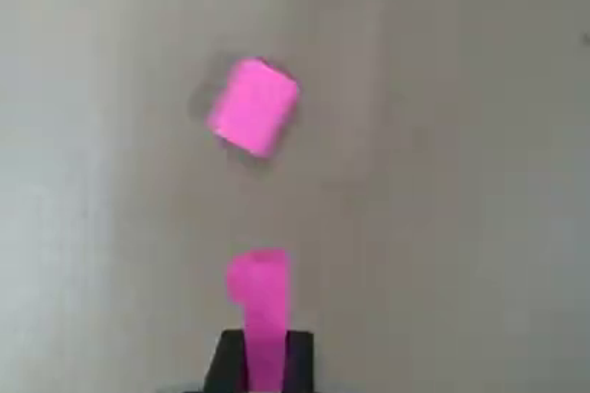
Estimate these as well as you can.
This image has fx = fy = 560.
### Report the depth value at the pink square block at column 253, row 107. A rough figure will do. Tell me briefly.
Approximately 22 centimeters.

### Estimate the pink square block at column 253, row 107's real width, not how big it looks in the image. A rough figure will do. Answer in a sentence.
My estimate is 3 centimeters.

